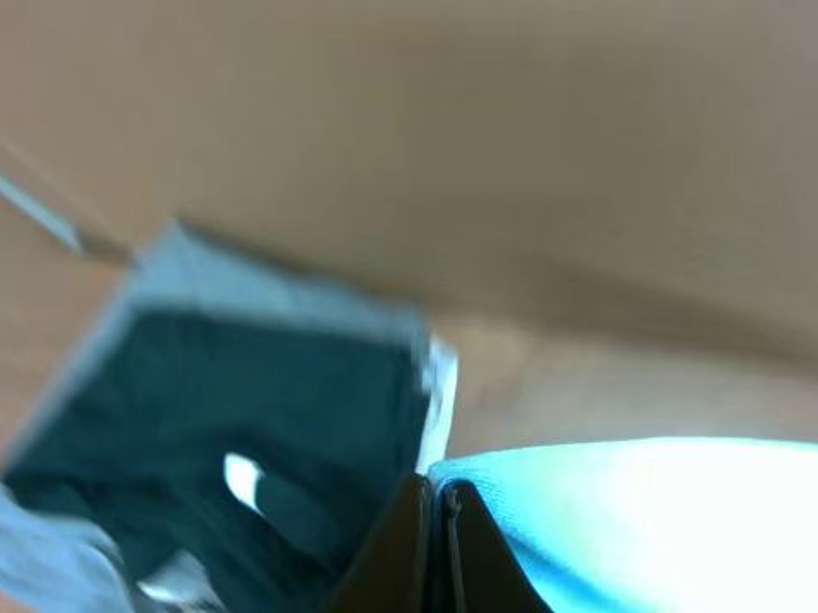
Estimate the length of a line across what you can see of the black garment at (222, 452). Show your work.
Actual size ≈ 18.5 cm
Edges: (135, 579), (306, 333)
Size in the image = √((306 − 135)² + (579 − 333)²) = 300 px
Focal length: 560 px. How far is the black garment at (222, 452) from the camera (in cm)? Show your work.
Distance from the camera = focal length × actual size / size in the image = 560 × 18.5 / 300 = 34.5 cm
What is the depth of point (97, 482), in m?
0.340
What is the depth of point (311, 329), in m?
0.378
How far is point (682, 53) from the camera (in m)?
0.213
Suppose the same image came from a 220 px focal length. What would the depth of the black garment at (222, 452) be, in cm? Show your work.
Distance from the camera = focal length × actual size / size in the image = 220 × 18.5 / 300 = 13.6 cm
